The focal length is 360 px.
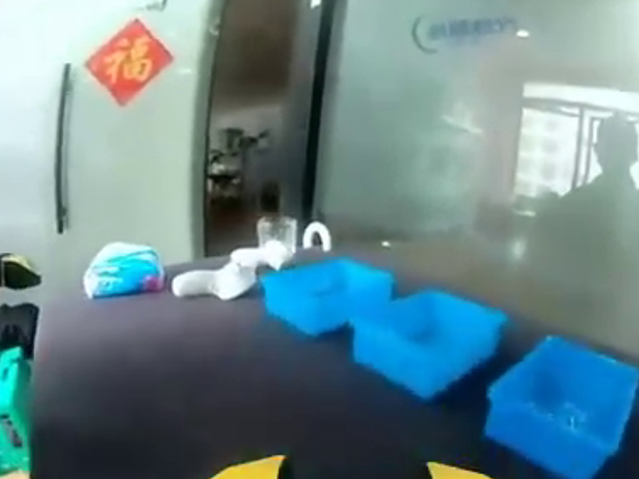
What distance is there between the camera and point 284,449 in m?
0.244

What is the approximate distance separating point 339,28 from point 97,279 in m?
0.829

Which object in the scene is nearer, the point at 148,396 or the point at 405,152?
the point at 148,396

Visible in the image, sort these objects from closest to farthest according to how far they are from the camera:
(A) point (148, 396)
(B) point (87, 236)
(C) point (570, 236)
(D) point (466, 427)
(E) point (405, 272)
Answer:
(D) point (466, 427)
(A) point (148, 396)
(C) point (570, 236)
(E) point (405, 272)
(B) point (87, 236)

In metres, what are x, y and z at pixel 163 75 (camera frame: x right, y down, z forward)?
(-0.761, -0.811, 1.505)

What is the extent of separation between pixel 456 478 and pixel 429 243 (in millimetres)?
670

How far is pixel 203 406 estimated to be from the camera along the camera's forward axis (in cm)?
29.0

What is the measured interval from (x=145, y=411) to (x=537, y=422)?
13.15 inches

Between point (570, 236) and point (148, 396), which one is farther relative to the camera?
point (570, 236)

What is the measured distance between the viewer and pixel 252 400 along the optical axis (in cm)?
30.6

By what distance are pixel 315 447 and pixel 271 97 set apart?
1297 mm

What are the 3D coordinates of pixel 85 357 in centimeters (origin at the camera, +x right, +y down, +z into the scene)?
(-28.4, 12.5, 34.8)

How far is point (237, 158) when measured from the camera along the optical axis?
5.339 feet

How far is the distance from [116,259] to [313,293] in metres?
0.344

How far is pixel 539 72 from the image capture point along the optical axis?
490 mm

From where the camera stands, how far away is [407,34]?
70.2 cm

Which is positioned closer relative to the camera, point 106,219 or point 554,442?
point 554,442

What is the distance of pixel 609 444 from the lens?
6.39 inches

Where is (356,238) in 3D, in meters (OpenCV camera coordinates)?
(0.090, -0.002, 0.889)

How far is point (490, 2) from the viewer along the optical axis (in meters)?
0.536

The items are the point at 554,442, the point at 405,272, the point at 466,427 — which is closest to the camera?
the point at 554,442

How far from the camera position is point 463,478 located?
0.076m

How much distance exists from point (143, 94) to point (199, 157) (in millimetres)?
443
